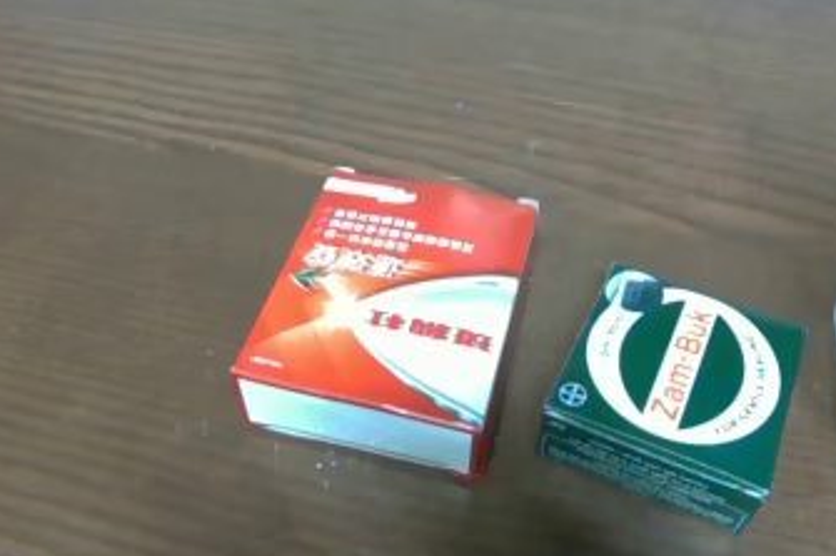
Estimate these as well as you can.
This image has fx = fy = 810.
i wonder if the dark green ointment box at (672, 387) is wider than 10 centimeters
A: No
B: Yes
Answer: A
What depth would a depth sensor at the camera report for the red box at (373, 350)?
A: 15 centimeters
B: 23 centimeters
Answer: B
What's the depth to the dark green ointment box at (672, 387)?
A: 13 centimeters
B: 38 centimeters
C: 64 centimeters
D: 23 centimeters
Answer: D
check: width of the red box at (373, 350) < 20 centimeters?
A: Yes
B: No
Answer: A
